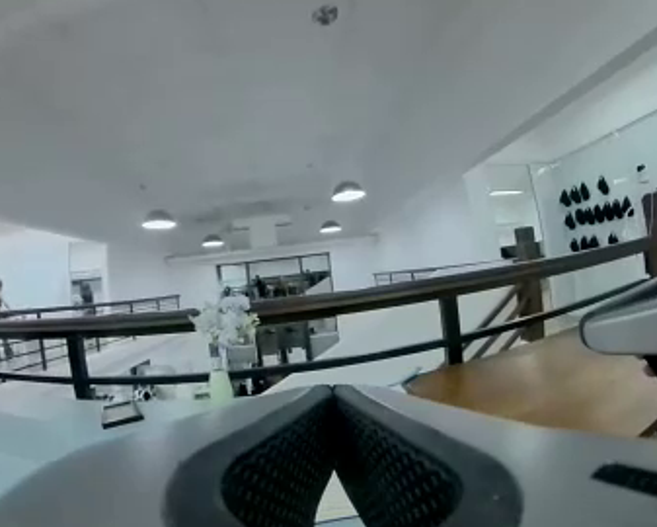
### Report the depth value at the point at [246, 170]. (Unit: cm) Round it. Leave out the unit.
429

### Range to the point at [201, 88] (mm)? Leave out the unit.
2710

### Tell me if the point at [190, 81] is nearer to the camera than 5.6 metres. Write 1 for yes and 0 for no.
1

